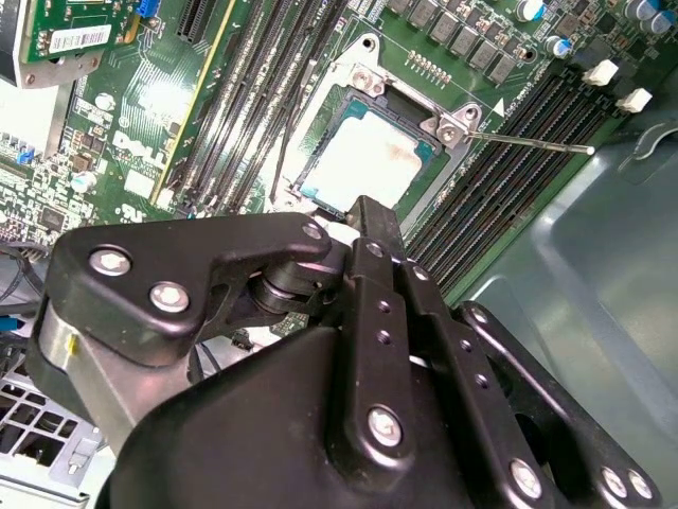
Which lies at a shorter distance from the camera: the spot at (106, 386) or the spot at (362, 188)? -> spot at (106, 386)
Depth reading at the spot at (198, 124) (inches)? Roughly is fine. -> 7
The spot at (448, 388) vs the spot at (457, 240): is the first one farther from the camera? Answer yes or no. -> no
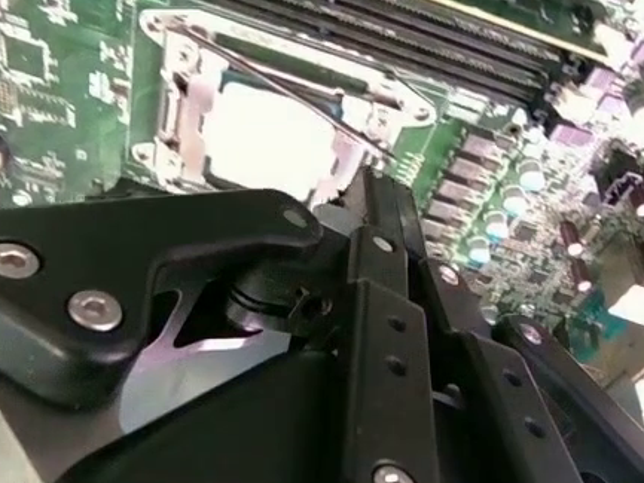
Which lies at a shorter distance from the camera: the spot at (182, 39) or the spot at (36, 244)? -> spot at (36, 244)
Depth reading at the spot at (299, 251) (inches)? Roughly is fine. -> 4
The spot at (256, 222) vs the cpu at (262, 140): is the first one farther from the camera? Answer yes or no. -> no
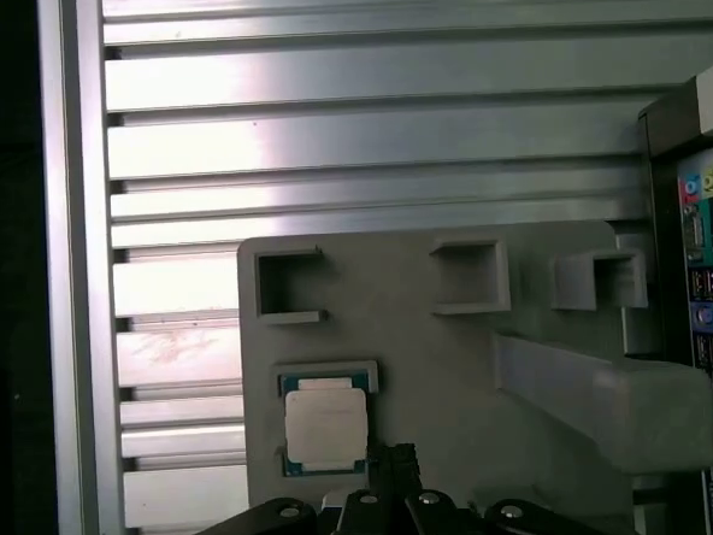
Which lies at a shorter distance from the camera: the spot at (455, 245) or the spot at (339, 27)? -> spot at (455, 245)
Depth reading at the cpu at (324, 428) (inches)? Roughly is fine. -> 10
